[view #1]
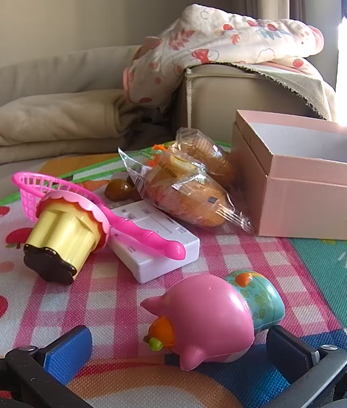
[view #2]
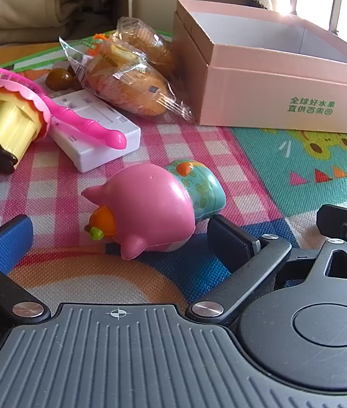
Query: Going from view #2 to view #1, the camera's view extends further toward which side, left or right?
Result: Left.
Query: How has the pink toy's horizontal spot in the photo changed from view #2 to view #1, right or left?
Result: Right.
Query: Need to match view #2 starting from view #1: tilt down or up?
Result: Down.
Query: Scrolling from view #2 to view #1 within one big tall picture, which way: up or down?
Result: Up.
